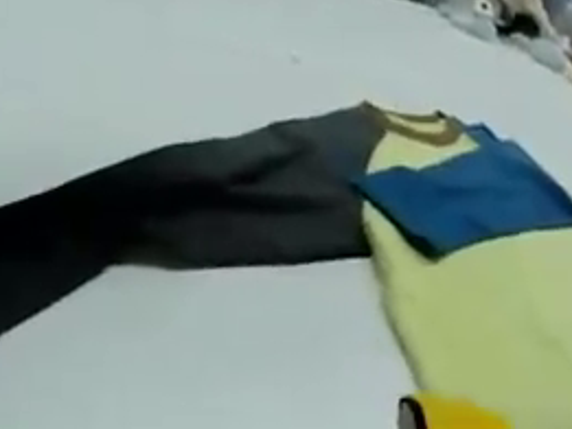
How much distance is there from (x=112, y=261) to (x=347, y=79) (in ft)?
1.50

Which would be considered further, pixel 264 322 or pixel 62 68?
pixel 62 68

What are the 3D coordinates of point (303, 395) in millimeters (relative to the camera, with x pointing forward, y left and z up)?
(229, -13, -92)

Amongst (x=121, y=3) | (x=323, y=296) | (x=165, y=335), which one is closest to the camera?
(x=165, y=335)

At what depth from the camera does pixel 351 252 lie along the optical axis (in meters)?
0.33

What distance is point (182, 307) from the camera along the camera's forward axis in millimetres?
244

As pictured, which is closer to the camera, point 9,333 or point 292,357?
point 9,333

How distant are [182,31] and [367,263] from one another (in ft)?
1.37

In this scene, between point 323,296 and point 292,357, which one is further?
point 323,296

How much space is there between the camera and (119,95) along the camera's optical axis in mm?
395

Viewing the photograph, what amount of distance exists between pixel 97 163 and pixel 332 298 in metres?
0.19

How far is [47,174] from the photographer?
11.13 inches

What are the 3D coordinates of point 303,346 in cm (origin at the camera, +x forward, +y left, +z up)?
(25.3, -1.2, -7.3)

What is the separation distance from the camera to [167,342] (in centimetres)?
22.4

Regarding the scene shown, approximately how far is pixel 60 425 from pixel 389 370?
0.595ft

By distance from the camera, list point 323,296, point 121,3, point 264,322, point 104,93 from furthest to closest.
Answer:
point 121,3 > point 104,93 > point 323,296 > point 264,322

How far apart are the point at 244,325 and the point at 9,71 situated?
0.33 metres

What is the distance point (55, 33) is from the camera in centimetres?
46.6

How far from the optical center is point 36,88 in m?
0.36

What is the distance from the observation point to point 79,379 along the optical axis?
189 mm

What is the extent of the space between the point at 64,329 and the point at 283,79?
1.353 feet

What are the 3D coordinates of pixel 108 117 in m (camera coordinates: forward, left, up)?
(0.360, 0.145, 0.082)

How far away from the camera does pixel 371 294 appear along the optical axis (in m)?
0.30
